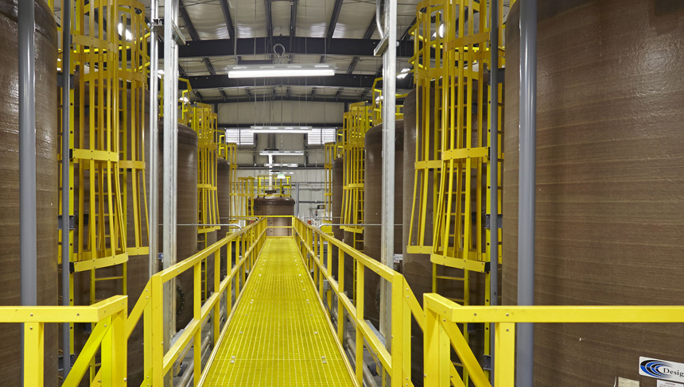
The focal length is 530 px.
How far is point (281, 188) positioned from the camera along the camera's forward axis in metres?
35.6

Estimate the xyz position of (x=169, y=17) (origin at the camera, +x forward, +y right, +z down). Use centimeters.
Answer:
(561, -184, -186)

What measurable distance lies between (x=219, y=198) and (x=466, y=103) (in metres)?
15.4

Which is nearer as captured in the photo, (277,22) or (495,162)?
(495,162)

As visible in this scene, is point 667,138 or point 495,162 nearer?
point 667,138

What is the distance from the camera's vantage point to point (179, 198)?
12.3m

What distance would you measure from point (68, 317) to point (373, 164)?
1206 centimetres

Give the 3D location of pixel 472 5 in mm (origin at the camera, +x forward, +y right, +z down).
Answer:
(8255, 1850, -2709)

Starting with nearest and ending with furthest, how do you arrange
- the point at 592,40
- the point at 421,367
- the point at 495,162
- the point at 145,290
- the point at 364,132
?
the point at 145,290 < the point at 592,40 < the point at 495,162 < the point at 421,367 < the point at 364,132

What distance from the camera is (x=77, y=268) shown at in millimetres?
6992

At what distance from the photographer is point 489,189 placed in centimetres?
708

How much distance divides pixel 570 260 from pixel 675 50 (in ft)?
5.34

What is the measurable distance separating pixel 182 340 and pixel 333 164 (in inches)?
788

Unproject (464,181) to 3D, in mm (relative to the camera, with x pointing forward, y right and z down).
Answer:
(8159, 1756, -155)

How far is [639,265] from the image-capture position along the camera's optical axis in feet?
13.2

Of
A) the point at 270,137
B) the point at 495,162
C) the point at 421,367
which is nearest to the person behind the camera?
the point at 495,162

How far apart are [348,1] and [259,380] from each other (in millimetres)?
13160

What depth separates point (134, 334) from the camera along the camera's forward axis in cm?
941

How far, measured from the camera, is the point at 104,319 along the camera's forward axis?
8.67 ft

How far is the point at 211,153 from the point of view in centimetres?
1847

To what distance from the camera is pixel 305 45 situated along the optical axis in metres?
18.6

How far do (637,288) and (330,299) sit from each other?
7557 millimetres

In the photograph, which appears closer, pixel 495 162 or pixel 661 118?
pixel 661 118
